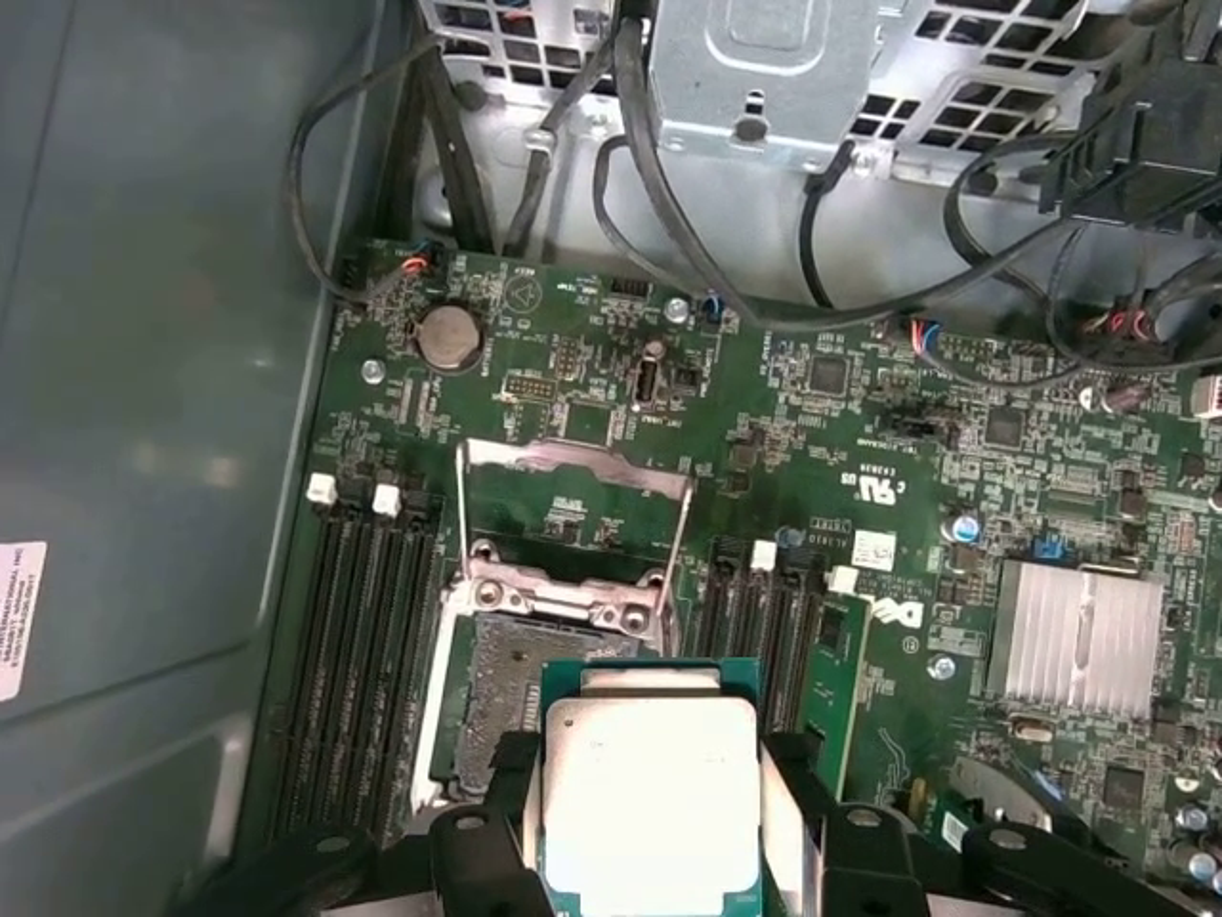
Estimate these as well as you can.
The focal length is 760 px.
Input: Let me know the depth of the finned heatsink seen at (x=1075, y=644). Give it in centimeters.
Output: 22.7 cm
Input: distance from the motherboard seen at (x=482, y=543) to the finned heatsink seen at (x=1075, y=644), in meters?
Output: 0.184 m
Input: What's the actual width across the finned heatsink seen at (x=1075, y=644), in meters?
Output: 0.047 m
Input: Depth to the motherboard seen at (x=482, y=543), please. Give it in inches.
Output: 9.5 in
